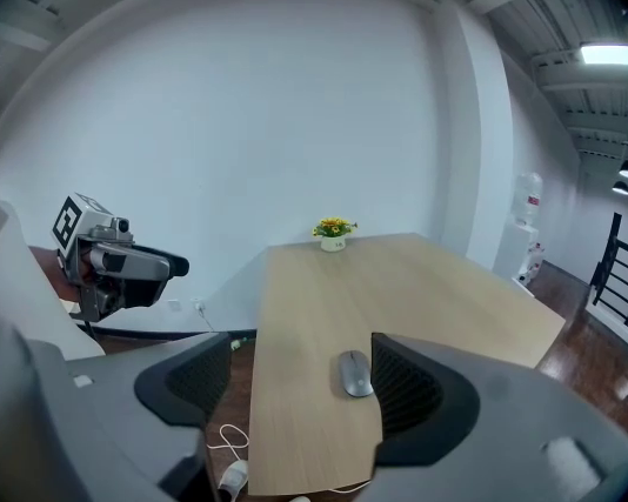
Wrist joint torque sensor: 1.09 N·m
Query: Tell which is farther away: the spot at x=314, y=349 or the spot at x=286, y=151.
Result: spot at x=286, y=151
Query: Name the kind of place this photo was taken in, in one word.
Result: Indoors
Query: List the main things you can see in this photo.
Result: There is a wooden table with a computer mouse and a small pot of yellow flowers, a white cable on the floor, a water dispenser, a dark railing and another gripper device on the left.
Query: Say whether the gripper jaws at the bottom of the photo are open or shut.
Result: The gripper jaws are open.
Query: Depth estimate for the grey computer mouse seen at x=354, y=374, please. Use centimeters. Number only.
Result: 31.3
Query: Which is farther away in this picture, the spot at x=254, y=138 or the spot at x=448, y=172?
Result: spot at x=448, y=172
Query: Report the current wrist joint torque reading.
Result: 1.09 N·m
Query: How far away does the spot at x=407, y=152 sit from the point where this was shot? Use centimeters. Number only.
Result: 95.4
